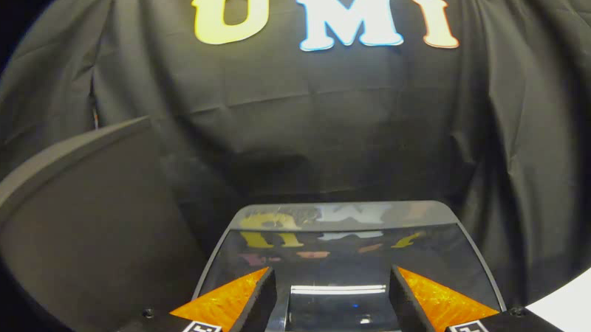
Operator: In terms of distance to the camera, which is greater: the spot at (385, 223) or the spot at (354, 150)?
Robot: The spot at (354, 150)
Operator: Estimate the camera's range to the spot at (156, 119).
Robot: 824 millimetres
Operator: Can you tell how far the spot at (355, 125) is from the camera?
Robot: 808 millimetres
Operator: I'm checking: the spot at (511, 90) further than 400 millimetres from the camera?
Robot: Yep
Operator: What's the camera depth reading for the spot at (234, 15)?
Robot: 721 millimetres
Operator: Using depth, how far is the spot at (354, 150) from the spot at (511, 90)?
Robot: 654 millimetres
Operator: If I'm looking through this camera, how far away is the spot at (477, 197)?
Robot: 802 millimetres
